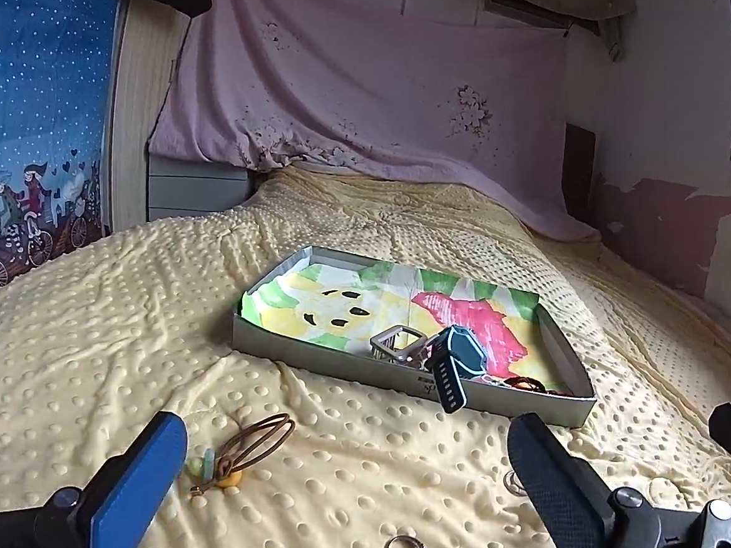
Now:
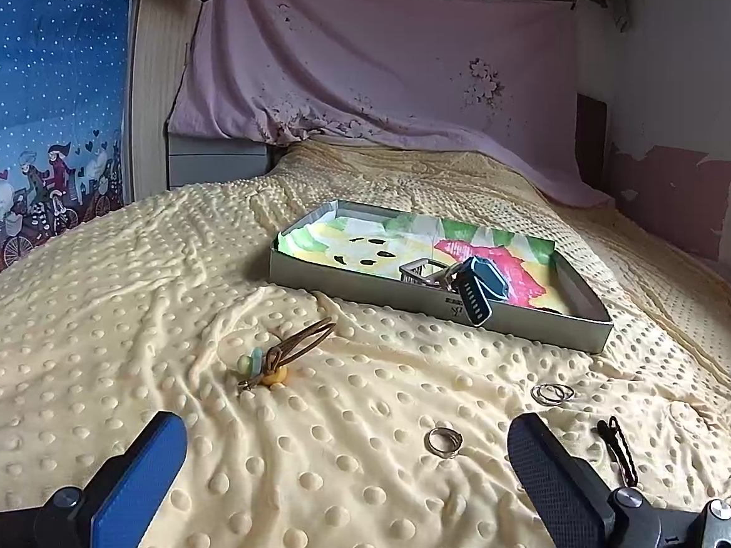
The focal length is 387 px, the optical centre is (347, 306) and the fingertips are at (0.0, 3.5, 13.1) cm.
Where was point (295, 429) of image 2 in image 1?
[248, 544]
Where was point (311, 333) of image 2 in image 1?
[270, 426]
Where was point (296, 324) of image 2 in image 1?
[256, 408]
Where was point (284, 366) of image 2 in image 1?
[237, 471]
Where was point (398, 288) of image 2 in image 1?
[367, 364]
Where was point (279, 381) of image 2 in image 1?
[233, 485]
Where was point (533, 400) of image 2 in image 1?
[505, 489]
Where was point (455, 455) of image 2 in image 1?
out of view
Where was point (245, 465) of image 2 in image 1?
out of view
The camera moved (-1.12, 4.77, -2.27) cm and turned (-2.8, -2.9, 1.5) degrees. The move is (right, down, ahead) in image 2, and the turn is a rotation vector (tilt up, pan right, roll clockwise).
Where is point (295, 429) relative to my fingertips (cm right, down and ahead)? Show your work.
In image 1: (248, 544)
Lens distortion: too large to triangulate
Depth by eye ≈ 19.2 cm
Right of the camera ≈ -2.7 cm
Down from the camera ≈ 6.3 cm
From the fingertips = (right, down, depth) - fingertips = (-2.7, 6.3, 19.2) - (0.0, 3.5, 13.1) = (-2.7, 2.8, 6.1) cm
Would closing now pinch that exact spot? no
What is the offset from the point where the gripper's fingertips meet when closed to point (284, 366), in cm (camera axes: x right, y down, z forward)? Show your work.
In image 1: (237, 471)
Lens distortion: too large to triangulate
Depth by eye ≈ 23.2 cm
Right of the camera = (x - centre x) · depth / focal length = (284 - 347) · 23.2 / 387 = -3.8 cm
Down from the camera = (y - centre y) · depth / focal length = (366 - 306) · 23.2 / 387 = 3.6 cm
From the fingertips = (right, down, depth) - fingertips = (-3.8, 3.6, 23.2) - (0.0, 3.5, 13.1) = (-3.8, 0.1, 10.1) cm
Would closing now pinch that exact spot? no
